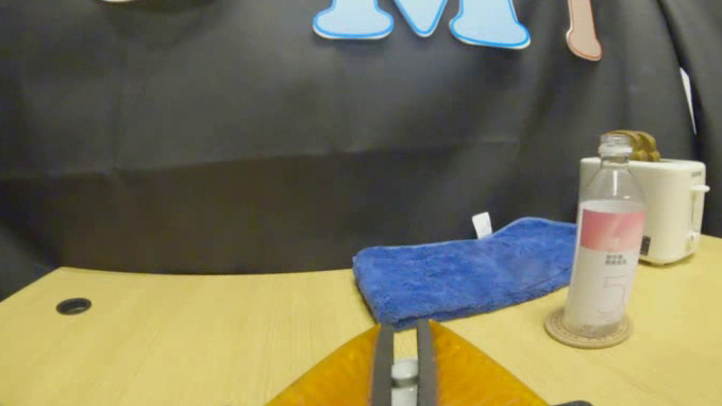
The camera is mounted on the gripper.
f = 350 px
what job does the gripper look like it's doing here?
probably tidying or moving tabletop items
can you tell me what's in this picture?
a gripper is reaching over a light wooden table that has a folded blue cloth, a clear bottle on a coaster and a white toaster, with a black curtain behind.
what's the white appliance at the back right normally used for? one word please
toasting
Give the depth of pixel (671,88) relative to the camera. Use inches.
Approximately 22.9 inches
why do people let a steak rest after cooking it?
resting helps the meat hold onto its juices when you cut it.
